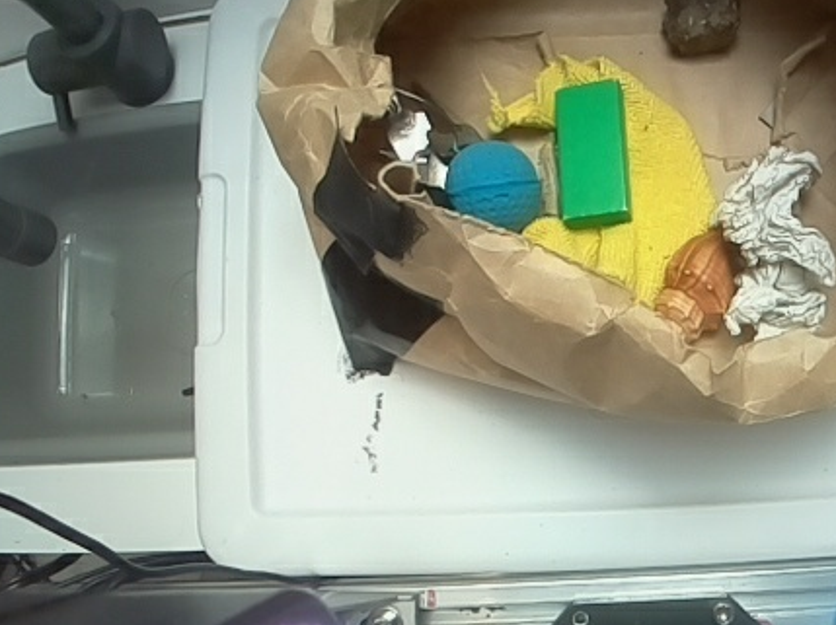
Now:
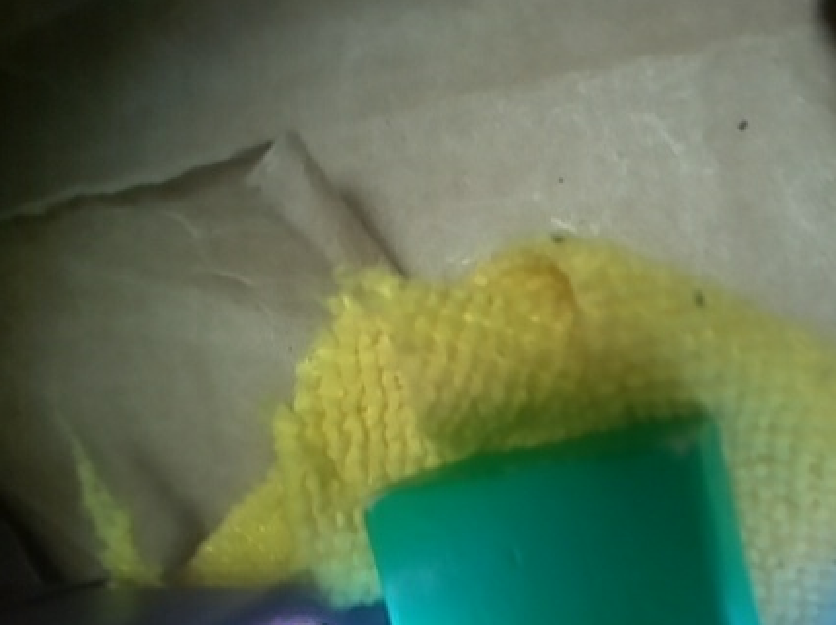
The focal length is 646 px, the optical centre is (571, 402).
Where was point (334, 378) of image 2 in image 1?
[546, 81]
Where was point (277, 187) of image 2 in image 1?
[537, 46]
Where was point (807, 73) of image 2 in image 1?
[657, 43]
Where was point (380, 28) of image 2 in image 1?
[565, 18]
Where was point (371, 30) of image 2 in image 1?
[563, 18]
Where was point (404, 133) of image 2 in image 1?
[566, 41]
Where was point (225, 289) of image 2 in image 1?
[519, 65]
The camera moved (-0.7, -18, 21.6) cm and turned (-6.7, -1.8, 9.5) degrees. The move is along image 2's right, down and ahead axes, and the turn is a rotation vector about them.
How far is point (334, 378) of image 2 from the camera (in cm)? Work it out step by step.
In image 1: (546, 81)
Lens distortion: small
With the camera's turn undone = (546, 81) rotated by (6.7, 1.8, -9.5) degrees = (503, -11)
Disparity in y = -11 - 378 = -389 px
Pixels from centre = -11 - 402 = -413 px
Depth = (focal length * move down - pixels from centre * move ahead) / disparity = (646 * (-18) - (-413) * 21.6) / (-389) = (-11628 - (-8920.8)) / (-389) = -2707.2 / (-389) = 7.0 cm
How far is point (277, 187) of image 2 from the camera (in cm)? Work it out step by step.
In image 1: (537, 46)
Lens distortion: too large to triangulate
Depth ≈ 6.8 cm
